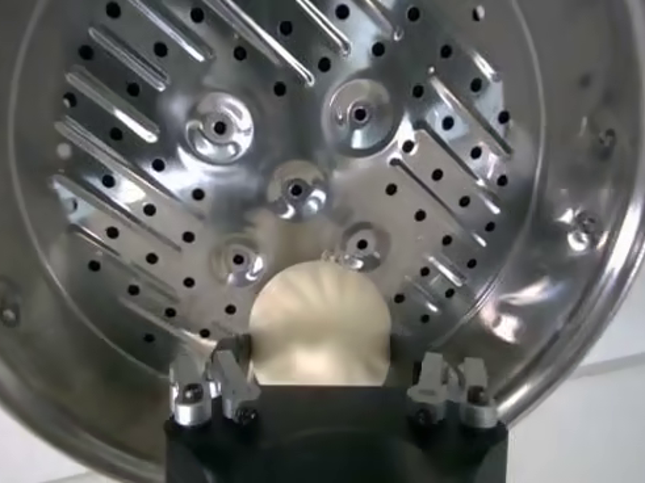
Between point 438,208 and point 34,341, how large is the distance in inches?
8.75

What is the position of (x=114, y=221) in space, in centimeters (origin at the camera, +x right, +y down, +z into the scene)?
(-11.1, -1.1, 22.4)

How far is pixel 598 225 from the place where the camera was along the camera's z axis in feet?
0.710

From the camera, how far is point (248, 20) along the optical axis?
0.199 metres

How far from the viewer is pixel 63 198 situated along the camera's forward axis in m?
0.215

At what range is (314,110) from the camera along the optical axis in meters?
0.220

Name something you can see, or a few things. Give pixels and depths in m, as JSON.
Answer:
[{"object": "steamer", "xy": [506, 198], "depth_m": 0.255}]

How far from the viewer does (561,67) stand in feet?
0.701

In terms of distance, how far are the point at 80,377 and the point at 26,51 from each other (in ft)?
0.517

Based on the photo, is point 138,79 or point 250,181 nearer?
point 138,79

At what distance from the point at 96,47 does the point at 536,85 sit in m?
0.220

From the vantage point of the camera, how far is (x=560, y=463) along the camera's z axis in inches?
17.35

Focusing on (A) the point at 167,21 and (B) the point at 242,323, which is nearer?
(A) the point at 167,21

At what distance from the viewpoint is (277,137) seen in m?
0.222

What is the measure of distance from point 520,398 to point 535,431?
0.292m

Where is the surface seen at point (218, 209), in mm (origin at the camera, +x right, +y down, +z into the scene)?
(-57, -17, 232)

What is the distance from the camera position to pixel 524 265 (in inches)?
10.22

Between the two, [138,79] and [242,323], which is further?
[242,323]
